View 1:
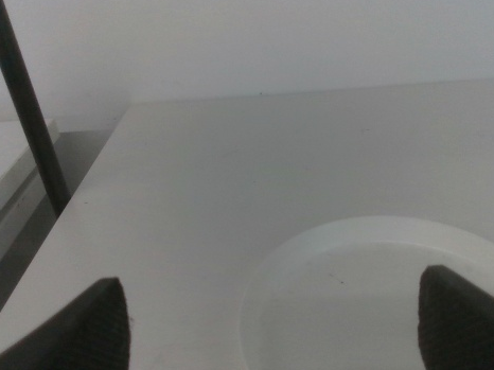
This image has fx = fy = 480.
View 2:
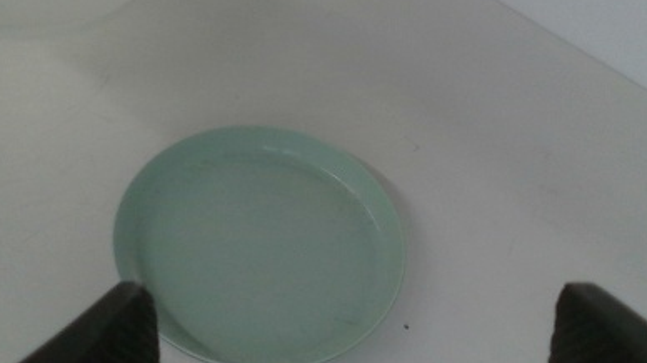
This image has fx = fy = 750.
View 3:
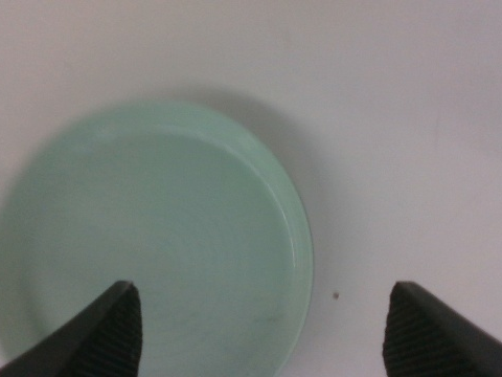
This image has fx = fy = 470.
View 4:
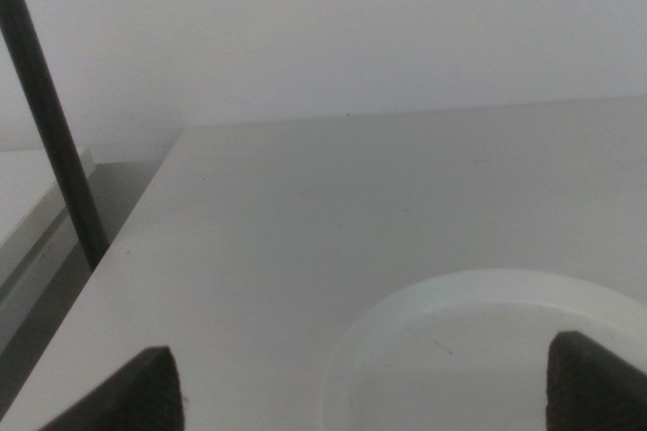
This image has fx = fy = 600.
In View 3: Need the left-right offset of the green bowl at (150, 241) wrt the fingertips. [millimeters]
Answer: 62 mm left
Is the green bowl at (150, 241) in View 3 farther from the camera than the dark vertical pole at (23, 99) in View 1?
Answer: no
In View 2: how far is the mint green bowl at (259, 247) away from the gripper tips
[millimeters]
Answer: around 388 mm
